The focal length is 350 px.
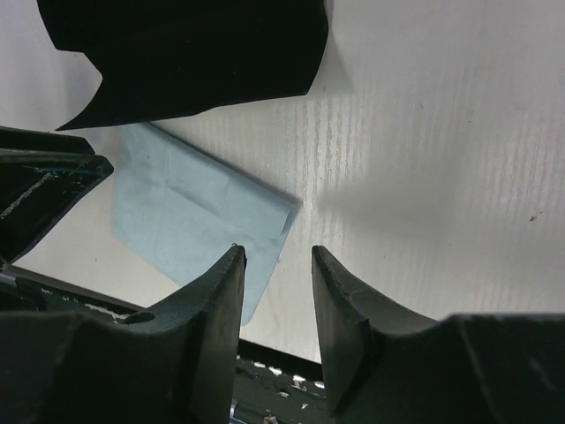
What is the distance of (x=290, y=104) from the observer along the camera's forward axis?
0.176m

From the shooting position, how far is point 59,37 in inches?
7.81

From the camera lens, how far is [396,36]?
0.477ft

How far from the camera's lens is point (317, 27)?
0.153 metres

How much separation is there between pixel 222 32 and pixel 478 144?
0.131 m

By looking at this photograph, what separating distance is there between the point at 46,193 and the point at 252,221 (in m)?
0.118

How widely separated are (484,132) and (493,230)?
0.139ft

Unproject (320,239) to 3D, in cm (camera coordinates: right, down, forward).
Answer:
(2.1, 1.5, 18.9)

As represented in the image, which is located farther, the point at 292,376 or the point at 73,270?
the point at 73,270

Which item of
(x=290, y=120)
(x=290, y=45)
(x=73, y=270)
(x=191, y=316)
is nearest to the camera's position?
(x=191, y=316)

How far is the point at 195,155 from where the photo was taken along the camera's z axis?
0.692 ft

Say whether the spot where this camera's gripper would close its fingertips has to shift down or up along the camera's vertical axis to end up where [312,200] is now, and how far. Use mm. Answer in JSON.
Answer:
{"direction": "up", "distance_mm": 23}

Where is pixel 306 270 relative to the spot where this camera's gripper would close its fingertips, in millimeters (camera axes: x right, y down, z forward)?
(16, 16, 49)

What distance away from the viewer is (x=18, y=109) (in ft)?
0.924

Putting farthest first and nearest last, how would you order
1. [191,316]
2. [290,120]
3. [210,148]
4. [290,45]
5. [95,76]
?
[95,76], [210,148], [290,120], [290,45], [191,316]

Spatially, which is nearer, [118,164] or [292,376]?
[292,376]

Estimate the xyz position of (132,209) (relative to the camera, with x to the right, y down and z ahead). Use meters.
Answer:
(-0.110, -0.002, 0.252)

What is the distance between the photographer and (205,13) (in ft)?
0.557

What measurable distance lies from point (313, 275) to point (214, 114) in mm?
114

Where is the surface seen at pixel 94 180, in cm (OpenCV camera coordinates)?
(-11.7, -2.0, 21.3)

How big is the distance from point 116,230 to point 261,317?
0.135m

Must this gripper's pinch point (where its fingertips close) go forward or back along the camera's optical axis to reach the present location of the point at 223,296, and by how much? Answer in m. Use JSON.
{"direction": "back", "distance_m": 0.058}

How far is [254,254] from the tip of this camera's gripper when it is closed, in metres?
0.065

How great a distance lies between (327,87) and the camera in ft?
0.541

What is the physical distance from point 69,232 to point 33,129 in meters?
0.090

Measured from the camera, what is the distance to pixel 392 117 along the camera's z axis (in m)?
0.155

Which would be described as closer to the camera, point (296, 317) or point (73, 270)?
point (296, 317)
